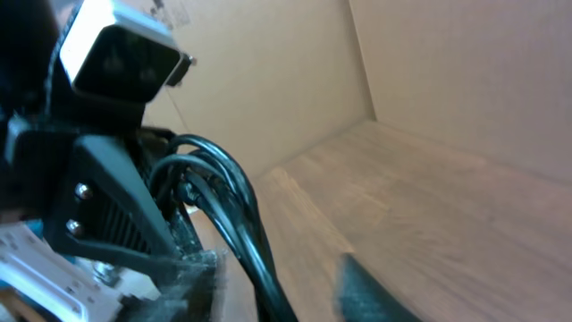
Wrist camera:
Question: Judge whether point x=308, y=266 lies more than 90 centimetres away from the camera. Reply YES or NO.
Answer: NO.

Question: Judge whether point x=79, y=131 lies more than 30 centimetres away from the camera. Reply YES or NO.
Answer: NO.

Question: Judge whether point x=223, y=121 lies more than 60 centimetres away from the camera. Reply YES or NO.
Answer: YES.

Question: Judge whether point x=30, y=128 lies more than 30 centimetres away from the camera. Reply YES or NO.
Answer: NO.

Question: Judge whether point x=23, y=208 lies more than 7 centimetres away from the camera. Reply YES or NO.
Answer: YES.

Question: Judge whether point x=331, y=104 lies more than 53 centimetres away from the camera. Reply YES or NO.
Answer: YES.

